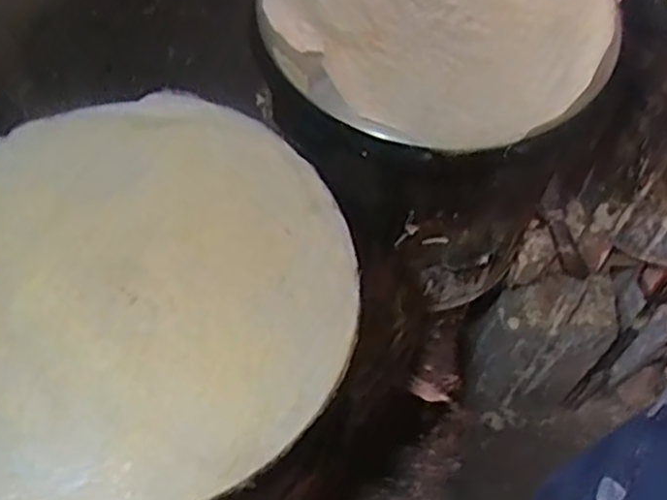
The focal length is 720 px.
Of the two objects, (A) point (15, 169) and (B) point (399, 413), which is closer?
(A) point (15, 169)

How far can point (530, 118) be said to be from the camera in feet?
2.359

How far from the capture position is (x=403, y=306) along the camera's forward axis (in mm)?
1002

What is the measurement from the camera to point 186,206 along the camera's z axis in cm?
63.6

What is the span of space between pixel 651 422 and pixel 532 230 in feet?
2.389

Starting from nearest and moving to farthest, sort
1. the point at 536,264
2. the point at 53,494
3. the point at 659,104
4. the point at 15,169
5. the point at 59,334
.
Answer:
the point at 53,494 → the point at 59,334 → the point at 15,169 → the point at 659,104 → the point at 536,264

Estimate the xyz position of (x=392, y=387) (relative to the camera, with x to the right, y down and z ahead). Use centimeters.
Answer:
(10.3, 24.1, 124.5)

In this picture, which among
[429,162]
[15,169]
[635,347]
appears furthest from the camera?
[635,347]

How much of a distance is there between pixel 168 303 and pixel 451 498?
98.2cm

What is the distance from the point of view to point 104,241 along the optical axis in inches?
23.94

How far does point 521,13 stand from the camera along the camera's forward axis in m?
0.780

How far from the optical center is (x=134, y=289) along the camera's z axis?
0.584 metres

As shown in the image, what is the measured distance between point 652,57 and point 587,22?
146 mm

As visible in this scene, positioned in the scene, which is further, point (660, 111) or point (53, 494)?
point (660, 111)

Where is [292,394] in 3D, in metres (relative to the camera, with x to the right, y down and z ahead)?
(-0.032, 0.114, 0.559)

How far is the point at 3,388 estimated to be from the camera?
53.8 cm

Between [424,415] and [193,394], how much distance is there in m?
0.962

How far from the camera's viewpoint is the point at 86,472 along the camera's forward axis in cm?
51.2

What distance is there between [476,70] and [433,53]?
0.049 meters

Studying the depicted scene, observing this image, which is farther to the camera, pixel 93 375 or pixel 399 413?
pixel 399 413

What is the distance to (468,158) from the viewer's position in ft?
2.343

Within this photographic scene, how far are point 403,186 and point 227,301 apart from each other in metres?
0.269

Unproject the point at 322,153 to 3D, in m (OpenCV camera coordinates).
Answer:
(-0.012, -0.102, 0.774)
